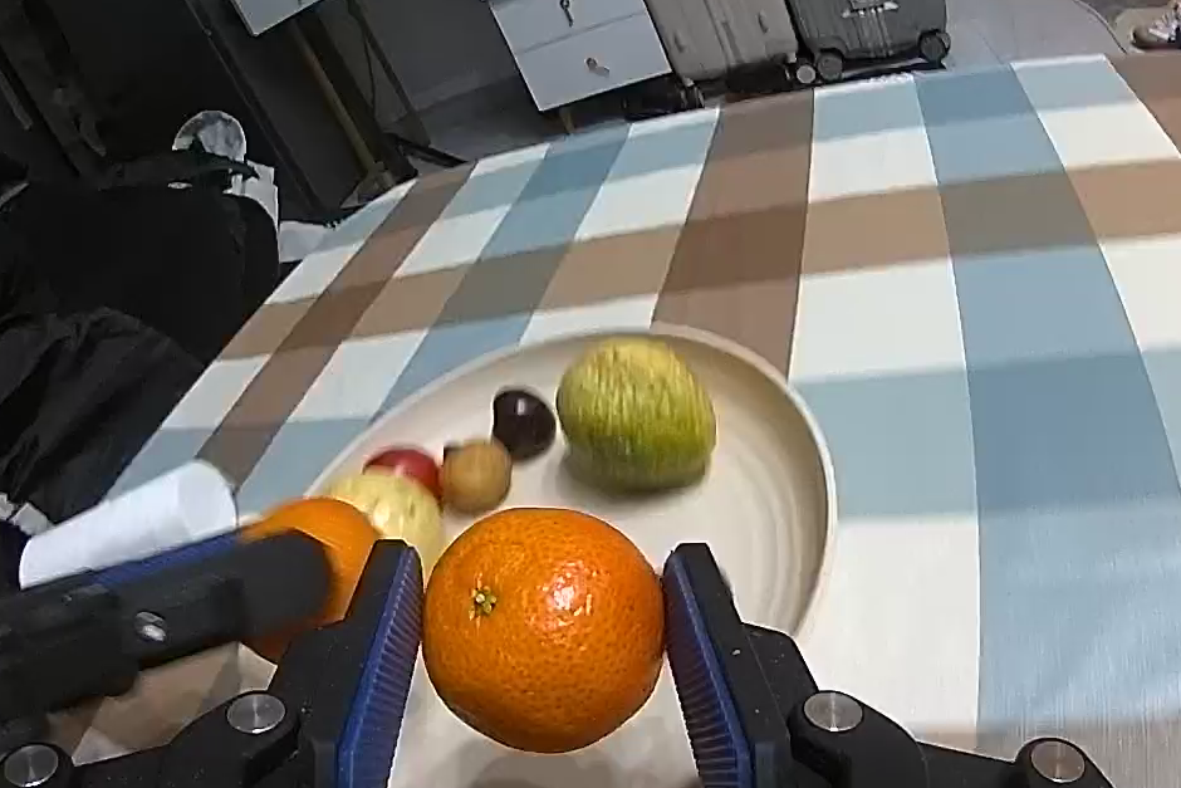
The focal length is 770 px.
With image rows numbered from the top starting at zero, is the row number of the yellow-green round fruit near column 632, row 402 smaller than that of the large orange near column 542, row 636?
Yes.

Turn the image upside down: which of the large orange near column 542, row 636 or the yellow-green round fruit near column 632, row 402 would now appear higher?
The large orange.

